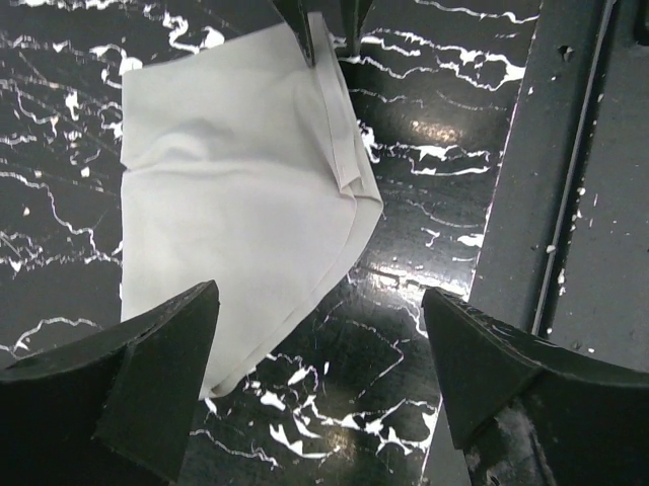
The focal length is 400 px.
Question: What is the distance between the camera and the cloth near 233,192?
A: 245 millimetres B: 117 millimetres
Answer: A

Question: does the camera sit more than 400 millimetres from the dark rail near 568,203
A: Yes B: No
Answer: B

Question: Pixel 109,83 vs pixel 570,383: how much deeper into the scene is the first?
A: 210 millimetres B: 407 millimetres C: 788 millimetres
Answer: A

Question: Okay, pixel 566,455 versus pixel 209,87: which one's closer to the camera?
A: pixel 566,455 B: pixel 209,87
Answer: A

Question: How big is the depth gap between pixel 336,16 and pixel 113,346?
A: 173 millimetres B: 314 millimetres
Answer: A

